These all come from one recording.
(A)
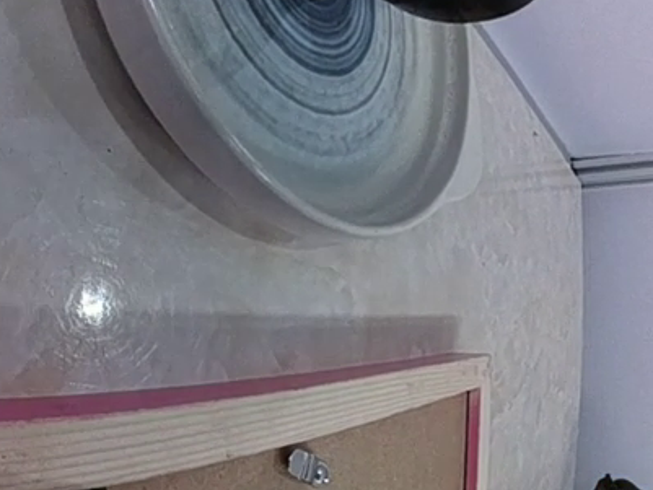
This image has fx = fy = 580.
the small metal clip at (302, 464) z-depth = 15 cm.
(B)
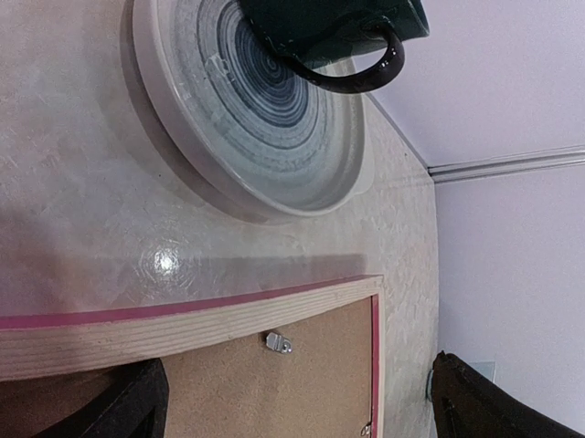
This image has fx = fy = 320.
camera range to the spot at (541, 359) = 46 cm.
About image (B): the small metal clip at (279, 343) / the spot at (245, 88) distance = 13 cm.
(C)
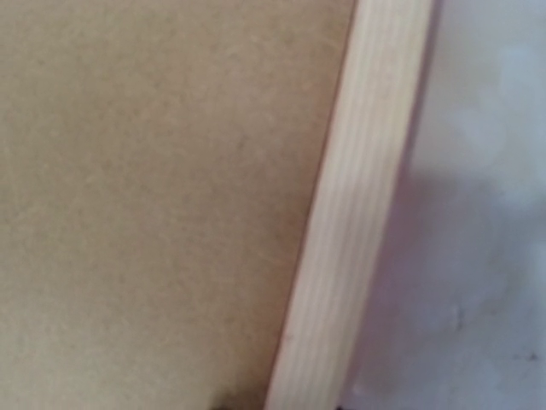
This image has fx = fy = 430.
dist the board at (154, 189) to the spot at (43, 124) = 3 cm.
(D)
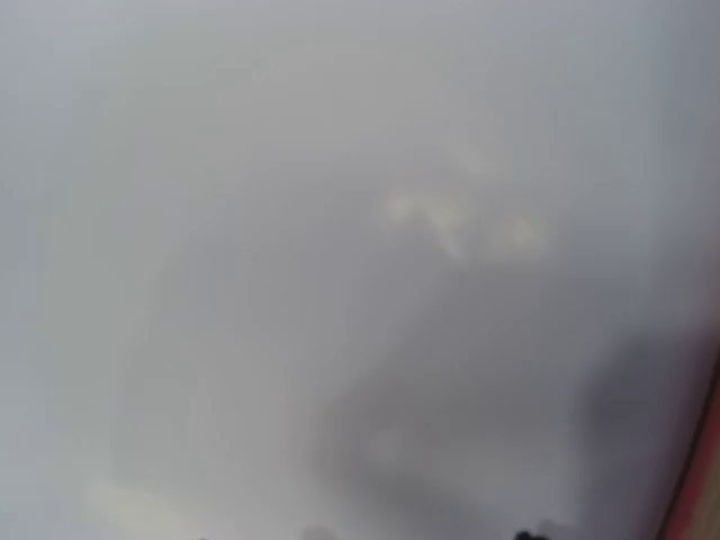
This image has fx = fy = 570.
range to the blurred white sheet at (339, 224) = 13 cm.
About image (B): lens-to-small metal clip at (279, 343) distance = 15 cm.
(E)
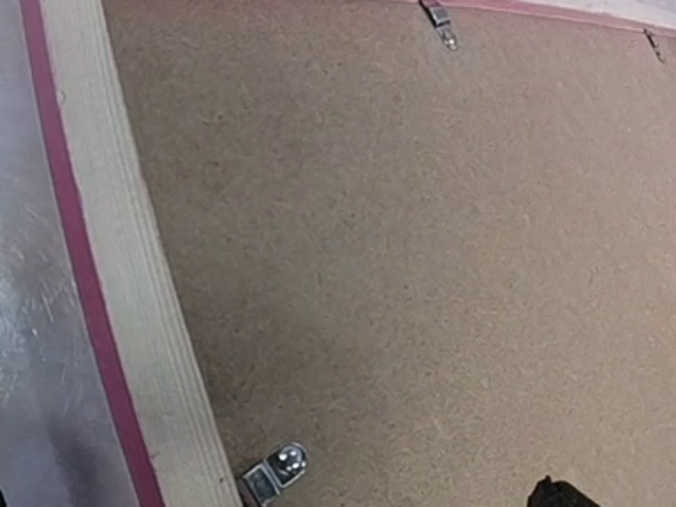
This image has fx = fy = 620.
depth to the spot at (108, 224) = 11 cm.
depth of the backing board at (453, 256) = 17 cm.
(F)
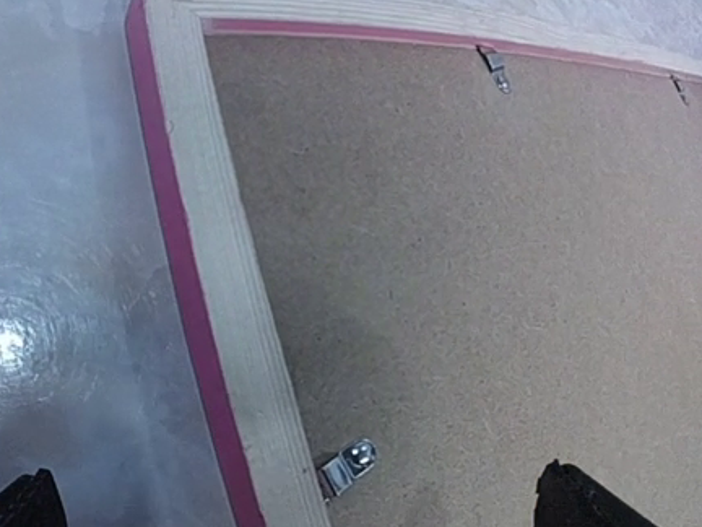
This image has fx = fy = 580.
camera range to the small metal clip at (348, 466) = 13 cm.
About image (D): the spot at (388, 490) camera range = 13 cm.
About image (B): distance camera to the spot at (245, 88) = 15 cm.
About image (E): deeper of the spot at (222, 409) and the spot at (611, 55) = The spot at (611, 55).
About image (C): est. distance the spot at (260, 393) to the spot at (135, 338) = 3 cm.
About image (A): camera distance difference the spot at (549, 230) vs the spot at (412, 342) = 21 cm.
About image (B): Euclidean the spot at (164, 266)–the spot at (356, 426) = 20 cm.
